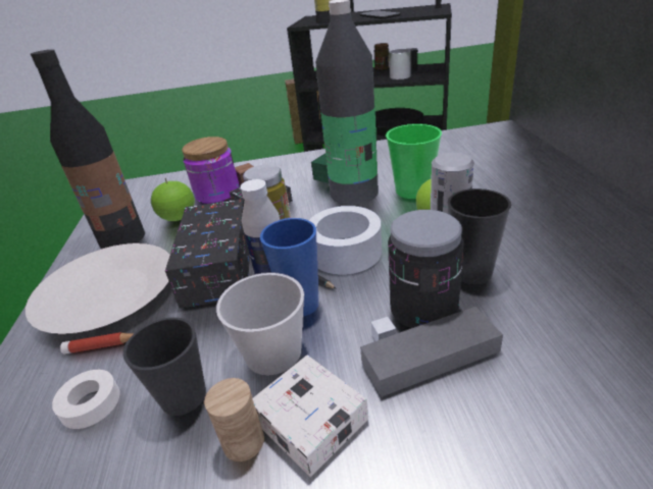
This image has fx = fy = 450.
**Depth to the jar at (424, 267), please. In cm, please. Digits only.**
46.0

**How far away does the cup at (480, 230) sit from the point where this was shot (cm)? Digits only.**
51.9

**What is the depth value of the point at (215, 391) (cm)? Digits only.**
39.2

**What is the depth separation between the point at (221, 387) and the point at (91, 216), the farther of the two (cm)? Digits only.**
30.6

**Say the depth of the point at (246, 313). In cm, please. Digits only.**
51.2

**Is the point at (109, 221) less than 30 centimetres away from where the picture was taken?**
No.

**The point at (343, 38) or the point at (574, 172), farther from camera?**
point at (574, 172)

